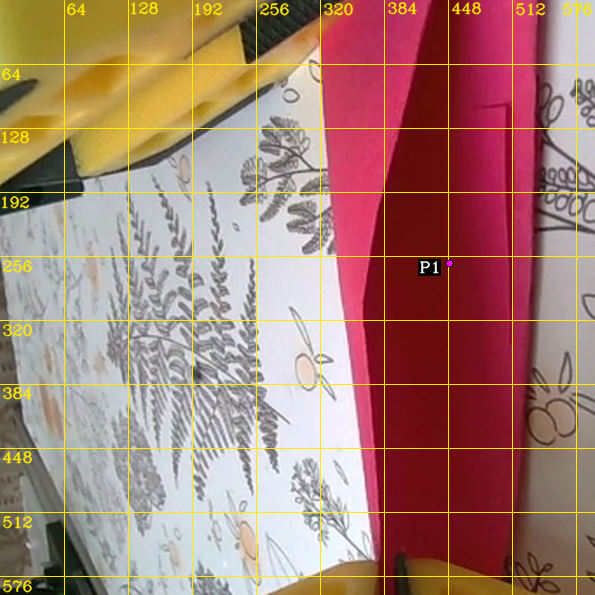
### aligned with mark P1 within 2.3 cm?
nope

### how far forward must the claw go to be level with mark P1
1.8 cm

